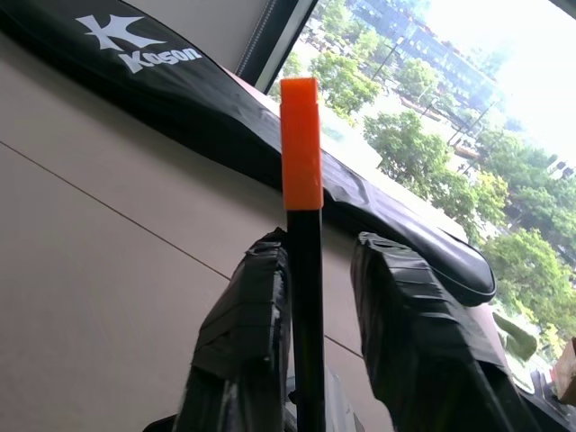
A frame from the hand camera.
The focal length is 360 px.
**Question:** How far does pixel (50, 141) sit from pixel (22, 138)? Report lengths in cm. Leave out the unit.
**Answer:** 1.9

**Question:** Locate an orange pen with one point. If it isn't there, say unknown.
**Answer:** (301, 153)

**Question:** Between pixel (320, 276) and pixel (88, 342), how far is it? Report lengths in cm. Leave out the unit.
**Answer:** 15.2

